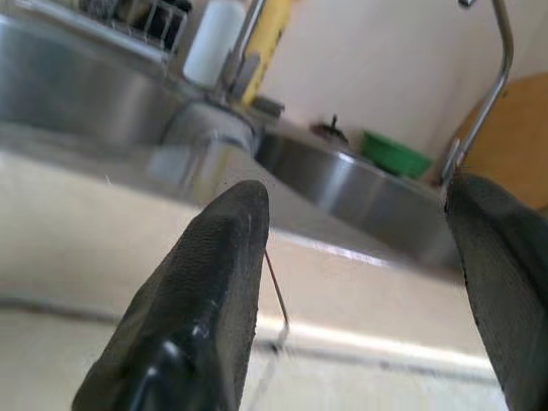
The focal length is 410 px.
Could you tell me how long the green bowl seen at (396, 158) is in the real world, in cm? 11.8 cm.
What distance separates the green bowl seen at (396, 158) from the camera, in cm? Looks like 68.8 cm.
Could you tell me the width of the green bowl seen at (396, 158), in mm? Approximately 52 mm.
